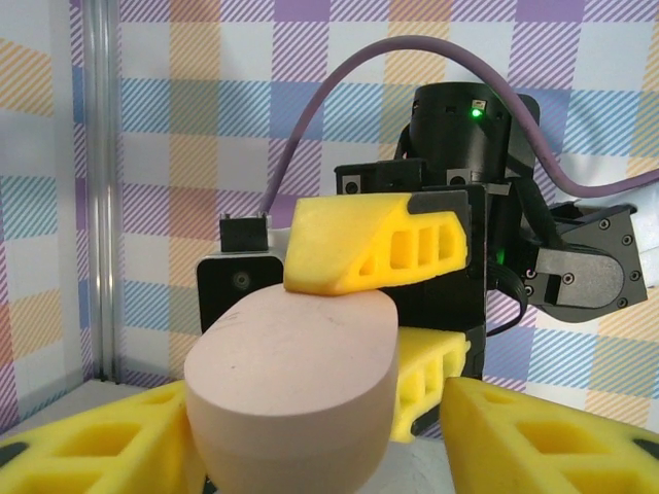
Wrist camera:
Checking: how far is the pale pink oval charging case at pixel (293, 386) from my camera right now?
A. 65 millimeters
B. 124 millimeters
A

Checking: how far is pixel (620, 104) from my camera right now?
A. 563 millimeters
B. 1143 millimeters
A

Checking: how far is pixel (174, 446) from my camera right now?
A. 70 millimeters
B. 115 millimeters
A

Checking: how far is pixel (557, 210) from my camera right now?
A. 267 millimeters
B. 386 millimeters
A

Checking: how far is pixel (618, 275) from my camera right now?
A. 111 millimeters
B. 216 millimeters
B

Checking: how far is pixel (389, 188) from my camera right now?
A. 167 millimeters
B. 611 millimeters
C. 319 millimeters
A

